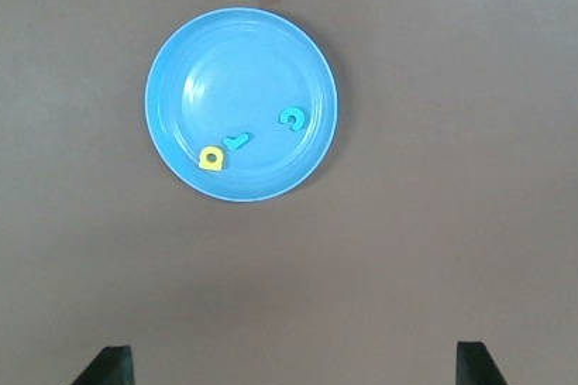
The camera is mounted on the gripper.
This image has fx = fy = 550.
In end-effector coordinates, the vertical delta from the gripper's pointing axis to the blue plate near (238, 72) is 4.2 in up.
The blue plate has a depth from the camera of 22.4 in.
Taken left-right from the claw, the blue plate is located 3.5 in to the left.
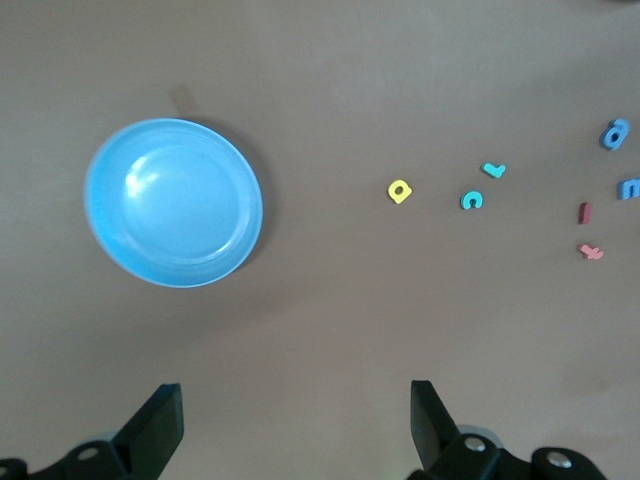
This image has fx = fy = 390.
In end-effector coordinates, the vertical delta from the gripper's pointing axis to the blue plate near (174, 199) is 3.5 in up.
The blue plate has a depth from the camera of 18.1 in.
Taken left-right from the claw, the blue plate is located 6.6 in to the left.
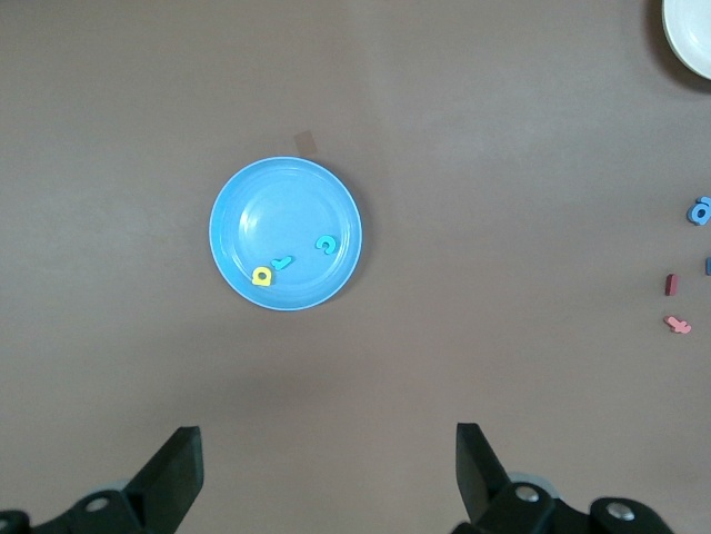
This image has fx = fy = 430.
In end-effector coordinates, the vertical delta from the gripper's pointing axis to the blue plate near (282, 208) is 4.3 in up.
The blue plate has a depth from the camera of 22.3 in.
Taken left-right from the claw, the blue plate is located 3.6 in to the left.
